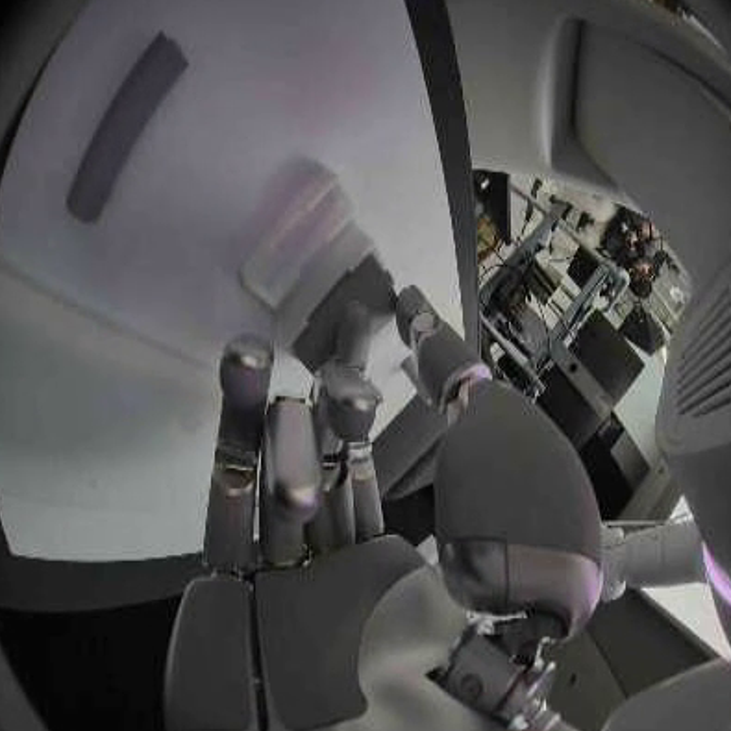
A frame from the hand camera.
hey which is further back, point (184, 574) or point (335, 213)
Point (184, 574)
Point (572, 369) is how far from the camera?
86.3 cm
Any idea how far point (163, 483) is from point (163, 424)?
5.8 cm
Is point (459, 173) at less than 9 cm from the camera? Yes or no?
No
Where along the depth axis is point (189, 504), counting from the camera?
17.4 cm
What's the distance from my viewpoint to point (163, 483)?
13.8 cm
